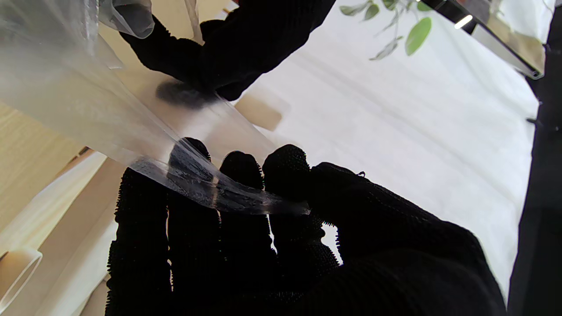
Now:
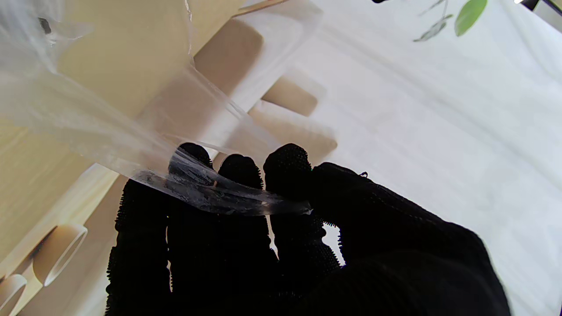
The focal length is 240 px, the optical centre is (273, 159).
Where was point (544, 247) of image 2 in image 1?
[489, 245]
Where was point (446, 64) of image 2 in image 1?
[399, 81]
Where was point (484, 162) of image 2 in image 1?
[435, 170]
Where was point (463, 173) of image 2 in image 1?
[416, 180]
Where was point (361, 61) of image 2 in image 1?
[322, 79]
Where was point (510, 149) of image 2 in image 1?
[457, 157]
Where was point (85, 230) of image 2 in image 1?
[39, 255]
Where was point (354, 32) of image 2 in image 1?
[315, 51]
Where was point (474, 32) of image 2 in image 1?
[422, 53]
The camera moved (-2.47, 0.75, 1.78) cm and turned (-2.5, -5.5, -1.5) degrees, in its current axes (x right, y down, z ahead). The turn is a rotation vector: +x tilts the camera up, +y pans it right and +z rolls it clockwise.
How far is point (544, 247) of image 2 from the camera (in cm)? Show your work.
Match in image 1: (489, 245)
Lens distortion: too large to triangulate
Depth: about 55.5 cm
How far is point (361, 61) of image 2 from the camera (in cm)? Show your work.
Match in image 1: (322, 79)
Lens distortion: small
Corrected for the turn = (322, 79) rotated by (2.5, 5.5, 1.5) degrees = (350, 67)
Disparity in x = 350 - 361 = -11 px
Pixels from centre = 350 - 273 = 77 px
Depth = (focal length * move right - pixels from centre * move ahead) / disparity = (240 * (-2.47) - 77 * 1.78) / (-11) = (-592.8 - 137.06) / (-11) = -729.86 / (-11) = 66.4 cm
